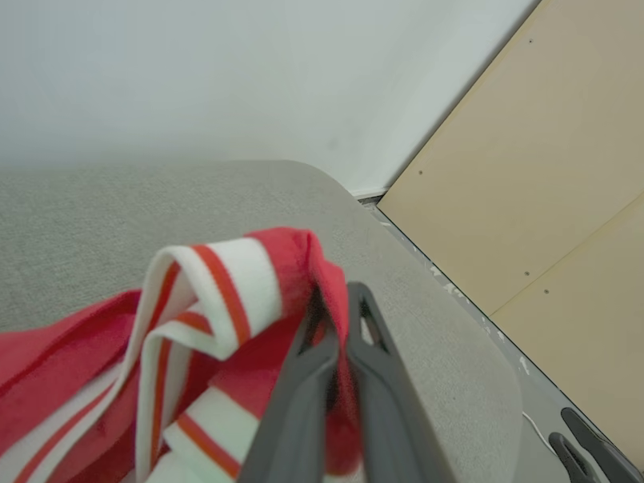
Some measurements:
Operator: what depth is the spot at column 354, row 113 at
Robot: 839 millimeters
Operator: Does the spot at column 590, row 157 fall at a range of less than 720 millimeters from the camera?
Robot: no
Operator: Find the distance between the spot at column 38, row 89 and the camera.
Robot: 394 millimeters
Operator: please estimate depth for the spot at column 521, row 38
Robot: 1008 millimeters
Operator: Please report the distance between the lens and the spot at column 215, row 222.
Robot: 395 millimeters
Operator: what is distance between the spot at column 590, row 157 and the spot at column 506, row 453
Robot: 901 millimeters
Operator: Please report the distance between the lens and the spot at column 506, row 453.
Robot: 422 millimeters
